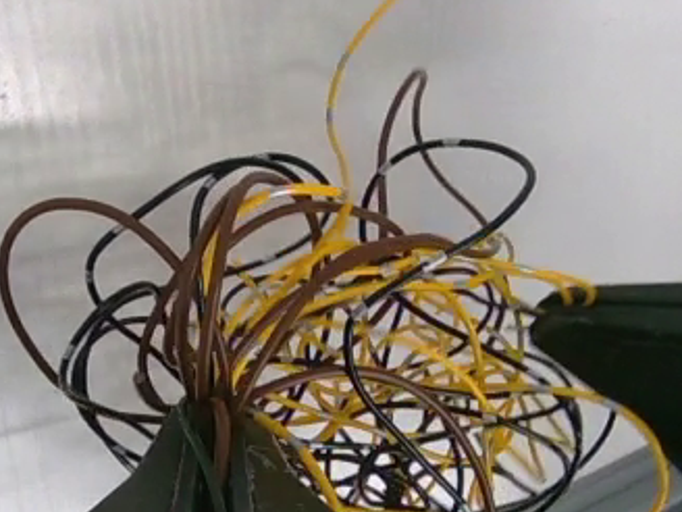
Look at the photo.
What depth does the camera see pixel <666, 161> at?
0.351 m

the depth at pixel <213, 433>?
0.124 m

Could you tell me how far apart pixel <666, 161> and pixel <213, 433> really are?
0.279 m

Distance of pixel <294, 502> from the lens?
0.096 m

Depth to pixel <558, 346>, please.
0.204 m

